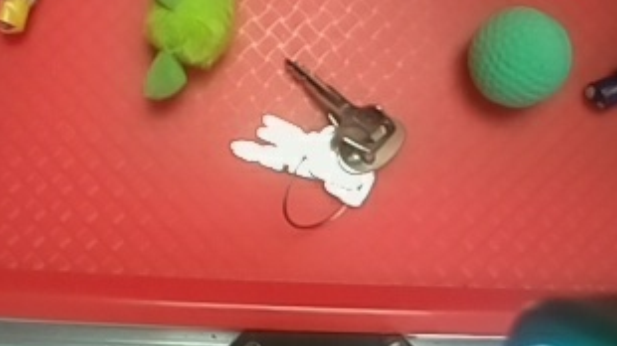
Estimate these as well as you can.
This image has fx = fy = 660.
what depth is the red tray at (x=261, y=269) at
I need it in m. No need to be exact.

~0.28 m

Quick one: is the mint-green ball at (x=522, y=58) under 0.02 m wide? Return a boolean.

false

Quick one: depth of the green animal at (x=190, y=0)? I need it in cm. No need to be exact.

~25 cm

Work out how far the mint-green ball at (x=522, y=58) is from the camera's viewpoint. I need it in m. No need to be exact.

~0.25 m

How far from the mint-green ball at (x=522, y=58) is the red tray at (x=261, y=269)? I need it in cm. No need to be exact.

~14 cm

